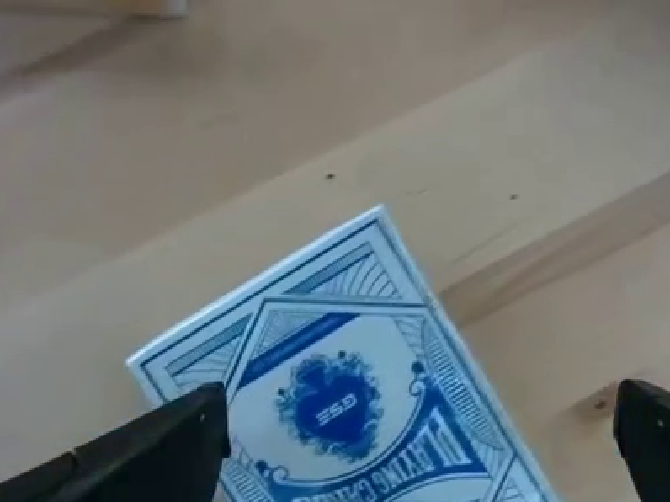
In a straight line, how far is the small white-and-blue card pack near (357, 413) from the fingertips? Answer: 21 mm
